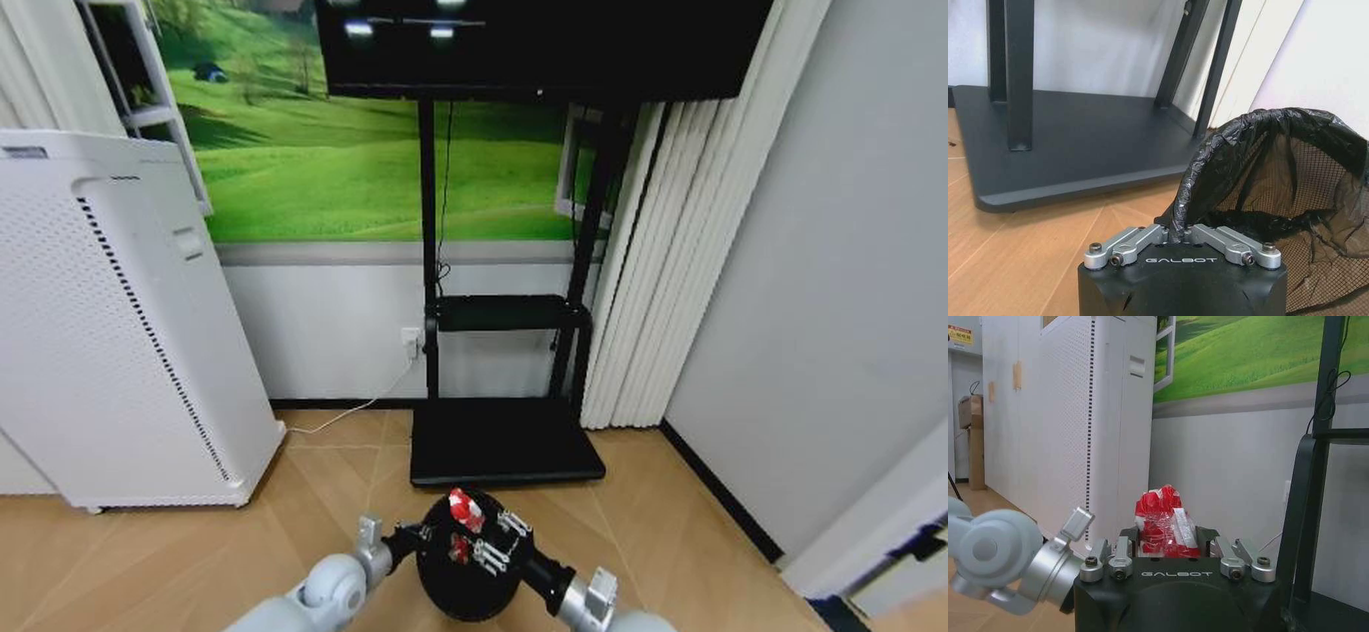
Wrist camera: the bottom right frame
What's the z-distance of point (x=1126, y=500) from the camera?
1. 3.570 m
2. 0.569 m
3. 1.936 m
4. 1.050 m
4

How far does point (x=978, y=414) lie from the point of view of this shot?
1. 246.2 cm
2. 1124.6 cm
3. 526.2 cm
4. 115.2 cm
1

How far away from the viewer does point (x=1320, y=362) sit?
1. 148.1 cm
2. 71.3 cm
2

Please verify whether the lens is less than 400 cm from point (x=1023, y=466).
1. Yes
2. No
1

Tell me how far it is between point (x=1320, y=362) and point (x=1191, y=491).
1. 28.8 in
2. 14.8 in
1

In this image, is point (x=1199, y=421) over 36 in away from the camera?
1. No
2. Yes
2

